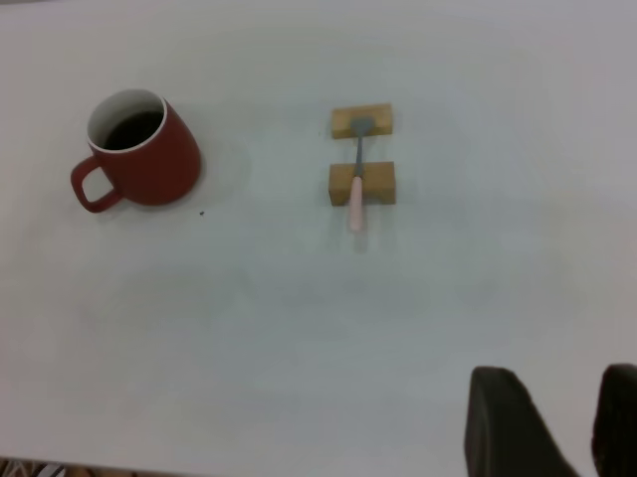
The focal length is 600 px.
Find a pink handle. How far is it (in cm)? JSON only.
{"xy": [356, 184], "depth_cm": 54.6}
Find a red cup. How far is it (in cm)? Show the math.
Pixel: (151, 173)
Endpoints: (126, 91), (139, 202)
Apparent span = √((139 - 126)² + (202 - 91)²) = 112 px
Physical span ≈ 10.7 cm
Depth = focal length · physical span / apparent span = 600 · 10.7 / 112 = 57.3 cm
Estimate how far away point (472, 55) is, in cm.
65.2
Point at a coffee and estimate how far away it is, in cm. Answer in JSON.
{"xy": [140, 126], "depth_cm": 60.5}
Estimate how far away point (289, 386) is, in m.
0.498
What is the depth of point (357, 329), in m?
0.514
